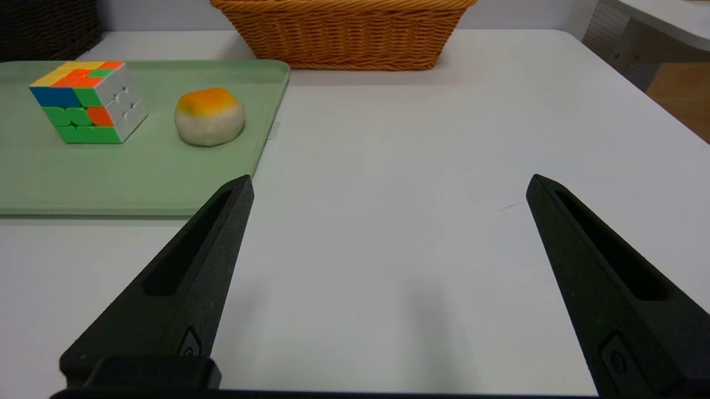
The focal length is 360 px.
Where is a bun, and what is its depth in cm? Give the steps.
Position in the image: (209, 116)
Edge pixels: (175, 124), (244, 110)
Size in pixels = sqrt((244 - 175)^2 + (124 - 110)^2) = 70 px
True size: about 6.2 cm
Distance = focal length * true size / size in pixels = 360 * 6.2 / 70 = 31.9 cm
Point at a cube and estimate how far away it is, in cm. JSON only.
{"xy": [89, 101], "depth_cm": 30.1}
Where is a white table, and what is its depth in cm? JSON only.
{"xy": [421, 165], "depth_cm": 31.0}
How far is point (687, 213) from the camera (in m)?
0.27
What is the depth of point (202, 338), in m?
0.08
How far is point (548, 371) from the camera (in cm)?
18.3
